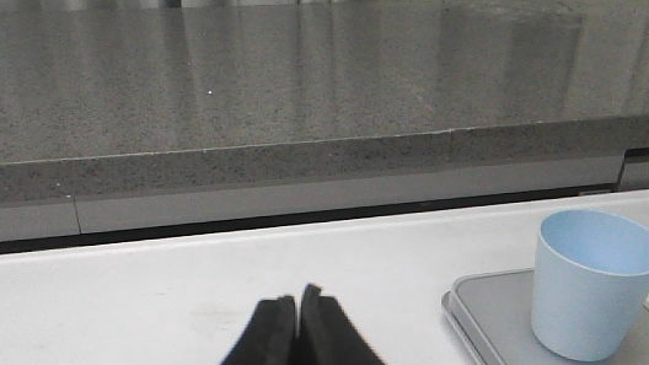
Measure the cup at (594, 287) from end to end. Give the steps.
True size ≈ 10.1 cm
Opposite edges: (581, 360), (608, 213)
Size in pixels = √((608 − 581)² + (360 − 213)²) = 149 px
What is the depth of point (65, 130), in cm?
60.6
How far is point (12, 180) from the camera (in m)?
0.55
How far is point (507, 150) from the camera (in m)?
0.63
